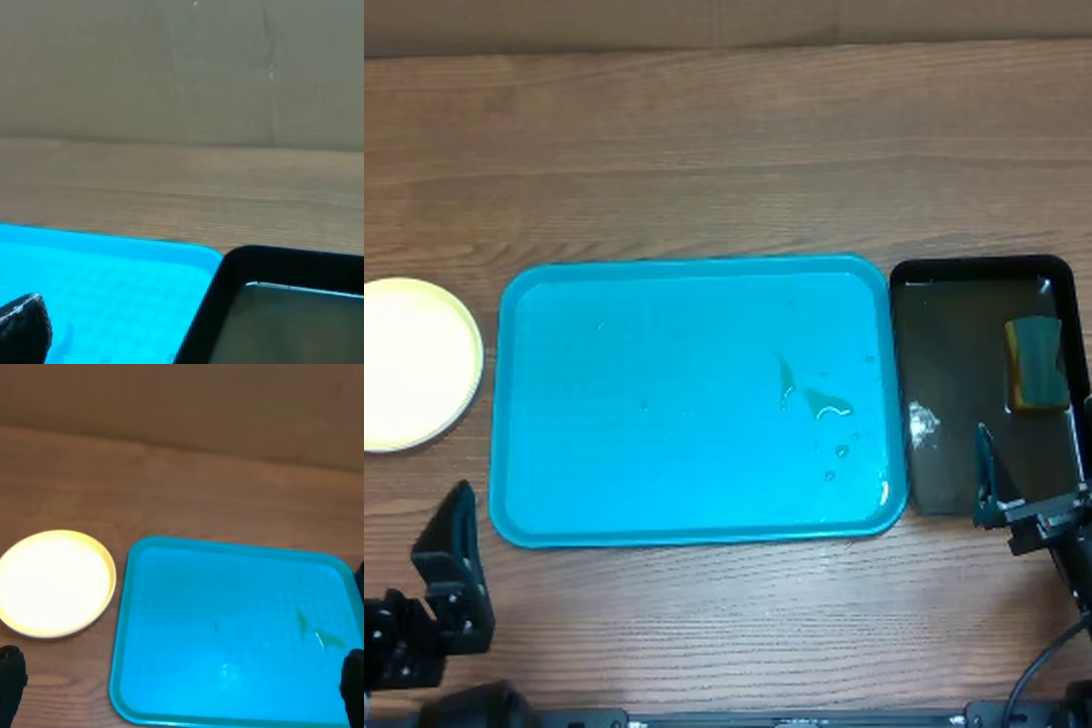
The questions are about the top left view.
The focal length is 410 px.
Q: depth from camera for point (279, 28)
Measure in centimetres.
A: 54.6
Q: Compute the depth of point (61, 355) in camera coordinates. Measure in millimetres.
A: 329
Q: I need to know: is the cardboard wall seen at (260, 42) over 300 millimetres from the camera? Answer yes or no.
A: yes
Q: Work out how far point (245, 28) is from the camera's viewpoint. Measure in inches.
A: 22.2
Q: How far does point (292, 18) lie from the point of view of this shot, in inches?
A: 21.0
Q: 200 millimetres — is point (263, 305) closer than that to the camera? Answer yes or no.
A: no
